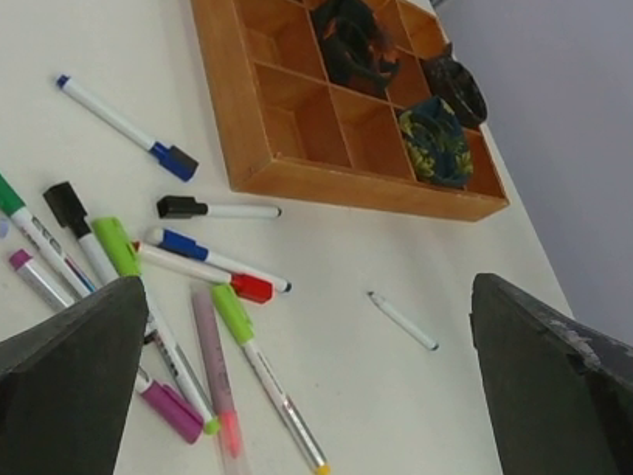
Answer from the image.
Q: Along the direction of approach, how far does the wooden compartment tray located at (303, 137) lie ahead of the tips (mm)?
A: ~301 mm.
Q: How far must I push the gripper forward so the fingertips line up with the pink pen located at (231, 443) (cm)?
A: ~3.9 cm.
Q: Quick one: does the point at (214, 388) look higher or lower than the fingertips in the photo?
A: Lower.
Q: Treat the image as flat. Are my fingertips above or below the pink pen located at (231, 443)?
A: Above.
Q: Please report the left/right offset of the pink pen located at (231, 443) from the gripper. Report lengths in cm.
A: Left 4.6 cm.
